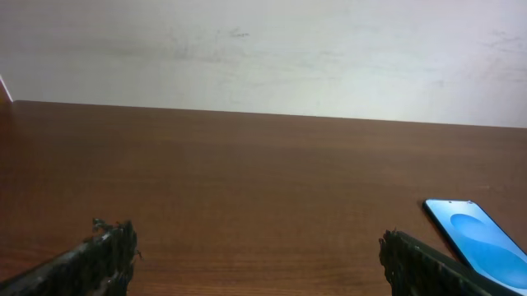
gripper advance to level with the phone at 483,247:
16.3 centimeters
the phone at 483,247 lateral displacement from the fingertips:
26.4 centimeters to the right
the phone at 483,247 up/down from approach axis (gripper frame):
17.4 centimeters down
